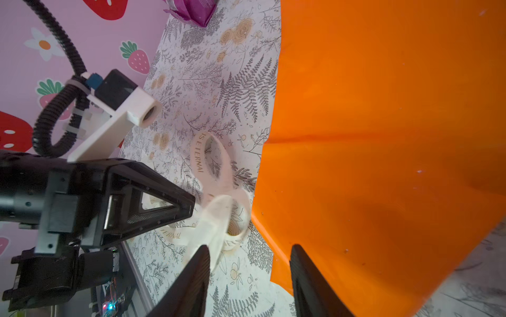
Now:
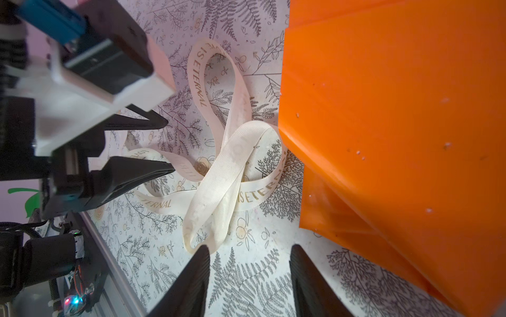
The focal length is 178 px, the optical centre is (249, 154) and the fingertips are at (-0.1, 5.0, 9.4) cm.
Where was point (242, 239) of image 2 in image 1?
[234, 280]
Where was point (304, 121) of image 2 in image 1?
[267, 217]
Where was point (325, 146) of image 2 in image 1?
[278, 237]
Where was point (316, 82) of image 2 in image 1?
[277, 189]
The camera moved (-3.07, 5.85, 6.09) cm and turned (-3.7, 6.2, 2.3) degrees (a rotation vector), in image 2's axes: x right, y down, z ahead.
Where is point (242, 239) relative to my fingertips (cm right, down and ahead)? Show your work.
Match in image 1: (234, 280)
Lens distortion: small, but non-square pixels can throw off triangulation
Depth ≈ 16.4 cm
Right of the camera ≈ -0.7 cm
Down from the camera ≈ 7.4 cm
Offset = (right, down, depth) - fingertips = (-0.7, 7.4, 16.4) - (-0.1, 5.0, 9.4) = (-0.6, 2.4, 7.0) cm
Is that point where the fingertips would close? no
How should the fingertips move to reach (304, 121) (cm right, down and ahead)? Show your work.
Match in image 1: (267, 217)
Lens distortion: small, but non-square pixels can throw off triangulation
Depth ≈ 9.8 cm
Right of the camera = (x - centre x) · depth / focal length = (304 - 249) · 9.8 / 178 = 3.0 cm
Down from the camera = (y - centre y) · depth / focal length = (121 - 154) · 9.8 / 178 = -1.8 cm
Offset = (right, down, depth) - fingertips = (3.0, -1.8, 9.8) - (-0.1, 5.0, 9.4) = (3.1, -6.8, 0.4) cm
Is that point where the fingertips would close? no
